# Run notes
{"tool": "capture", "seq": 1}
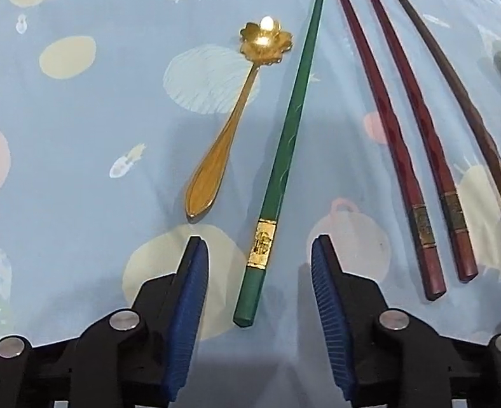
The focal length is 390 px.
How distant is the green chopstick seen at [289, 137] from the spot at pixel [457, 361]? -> Looks like 12.2 cm.
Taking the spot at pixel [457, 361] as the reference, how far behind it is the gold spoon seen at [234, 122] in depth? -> Roughly 10.6 cm.
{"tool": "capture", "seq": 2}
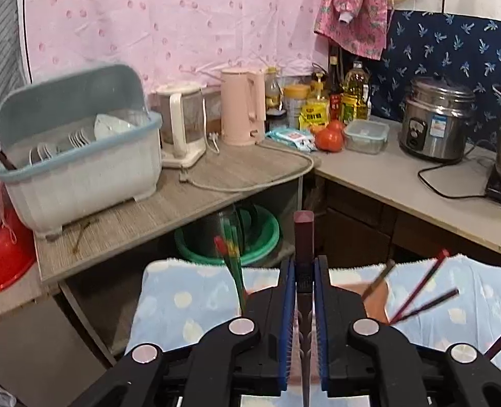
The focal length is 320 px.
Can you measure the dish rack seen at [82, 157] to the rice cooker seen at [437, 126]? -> Somewhere around 98.6 cm.
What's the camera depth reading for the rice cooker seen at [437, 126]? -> The camera is 85.7 cm from the rice cooker seen at [437, 126].
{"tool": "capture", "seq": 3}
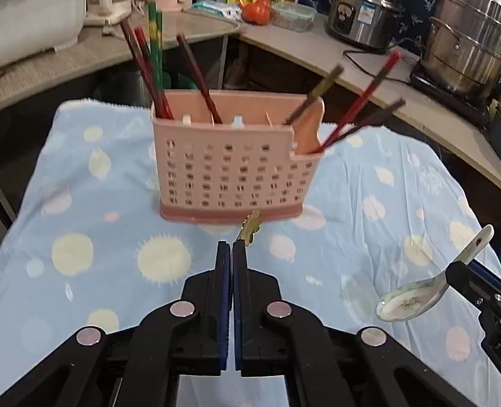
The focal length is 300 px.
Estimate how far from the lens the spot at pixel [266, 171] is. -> It's 32.5 cm away.
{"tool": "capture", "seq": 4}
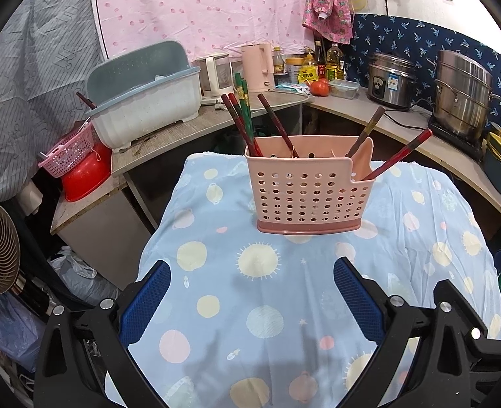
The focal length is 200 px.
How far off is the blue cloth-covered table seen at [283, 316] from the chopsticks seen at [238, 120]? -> My estimate is 26.8 cm.
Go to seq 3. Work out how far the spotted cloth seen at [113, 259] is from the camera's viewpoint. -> Approximately 31.4 cm.
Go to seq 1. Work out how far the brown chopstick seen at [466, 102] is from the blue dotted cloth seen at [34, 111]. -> Roughly 22.8 cm.
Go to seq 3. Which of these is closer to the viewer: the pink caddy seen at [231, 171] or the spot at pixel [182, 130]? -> It looks like the spot at pixel [182, 130] is nearer.
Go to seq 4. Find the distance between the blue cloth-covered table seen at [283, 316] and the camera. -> Around 23.6 cm.
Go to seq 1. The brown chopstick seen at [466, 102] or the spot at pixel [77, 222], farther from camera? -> The brown chopstick seen at [466, 102] is further.
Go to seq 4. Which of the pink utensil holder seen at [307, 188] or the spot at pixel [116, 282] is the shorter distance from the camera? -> Closer: the pink utensil holder seen at [307, 188]
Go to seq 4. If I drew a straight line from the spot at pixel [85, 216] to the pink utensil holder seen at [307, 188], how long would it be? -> I get 68.2 cm.
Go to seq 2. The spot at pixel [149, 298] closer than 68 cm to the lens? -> Yep.
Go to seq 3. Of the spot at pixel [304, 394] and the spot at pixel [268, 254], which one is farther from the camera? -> It's the spot at pixel [268, 254].
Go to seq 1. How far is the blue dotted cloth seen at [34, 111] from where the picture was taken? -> Around 16.8 cm.
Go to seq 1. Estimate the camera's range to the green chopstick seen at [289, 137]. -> Estimated at 17.1 cm.
